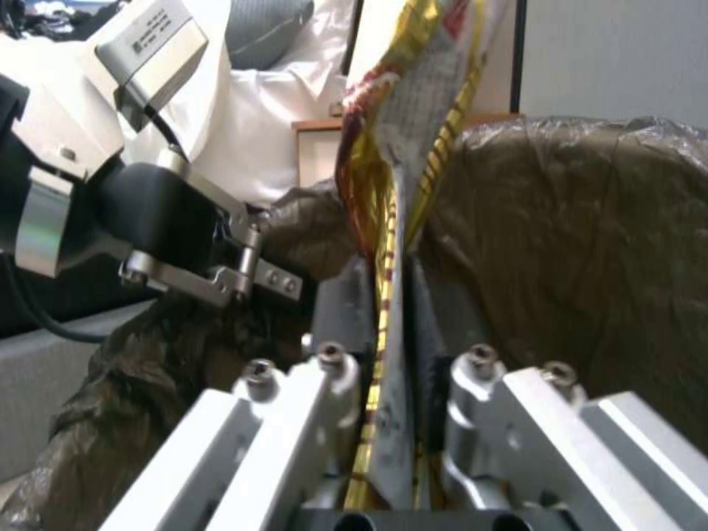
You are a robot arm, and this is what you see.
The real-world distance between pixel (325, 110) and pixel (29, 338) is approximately sixty-five centimetres.
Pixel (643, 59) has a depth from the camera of fifty-three centimetres.
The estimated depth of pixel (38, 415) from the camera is sixty-one centimetres.
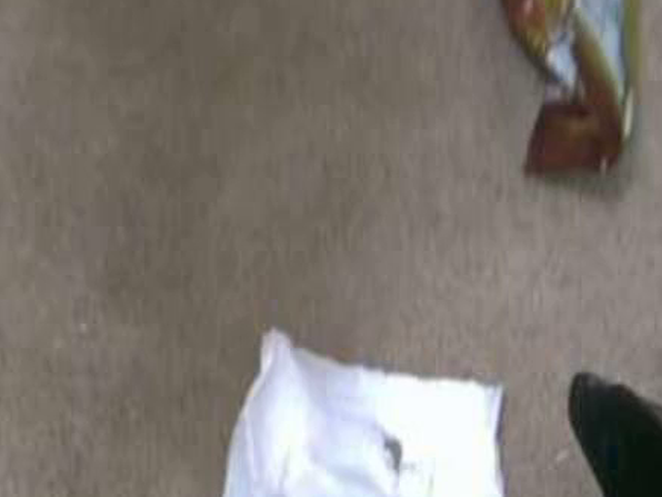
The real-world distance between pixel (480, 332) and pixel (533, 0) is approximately ten centimetres.
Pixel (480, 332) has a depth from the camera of twenty-eight centimetres.
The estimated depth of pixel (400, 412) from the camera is twenty-eight centimetres.
